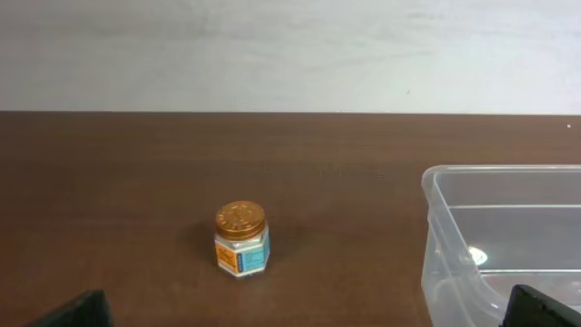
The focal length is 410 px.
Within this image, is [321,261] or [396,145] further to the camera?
[396,145]

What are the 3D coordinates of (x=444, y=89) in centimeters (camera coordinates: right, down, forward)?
(23.7, -11.4, 61.2)

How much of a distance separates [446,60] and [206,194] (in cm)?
40.0

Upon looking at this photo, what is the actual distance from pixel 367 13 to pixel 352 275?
0.385 metres

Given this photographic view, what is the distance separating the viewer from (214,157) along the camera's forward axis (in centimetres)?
51.8

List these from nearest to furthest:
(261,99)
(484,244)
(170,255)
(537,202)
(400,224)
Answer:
(537,202) → (484,244) → (170,255) → (400,224) → (261,99)

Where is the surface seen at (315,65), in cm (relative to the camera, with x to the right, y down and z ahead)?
(3.8, -14.6, 60.4)

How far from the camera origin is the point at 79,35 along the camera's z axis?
0.598m

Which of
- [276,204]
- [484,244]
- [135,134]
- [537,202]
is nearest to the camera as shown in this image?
[537,202]

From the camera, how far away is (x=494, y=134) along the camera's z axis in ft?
1.849

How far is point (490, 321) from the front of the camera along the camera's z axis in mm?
196

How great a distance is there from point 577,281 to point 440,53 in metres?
0.376

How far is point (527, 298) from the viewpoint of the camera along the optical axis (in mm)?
83

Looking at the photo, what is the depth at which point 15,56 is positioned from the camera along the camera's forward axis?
24.29 inches

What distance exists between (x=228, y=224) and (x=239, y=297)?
58 mm

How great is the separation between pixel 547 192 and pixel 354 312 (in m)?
0.169

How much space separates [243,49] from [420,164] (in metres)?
0.302

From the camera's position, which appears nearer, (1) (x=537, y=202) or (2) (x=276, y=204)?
(1) (x=537, y=202)

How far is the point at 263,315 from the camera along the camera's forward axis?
1.001ft

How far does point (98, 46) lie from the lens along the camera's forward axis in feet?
1.985

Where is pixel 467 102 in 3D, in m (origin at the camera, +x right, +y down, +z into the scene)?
(0.279, -0.095, 0.621)

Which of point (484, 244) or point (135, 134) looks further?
point (135, 134)

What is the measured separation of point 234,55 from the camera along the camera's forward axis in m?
0.603
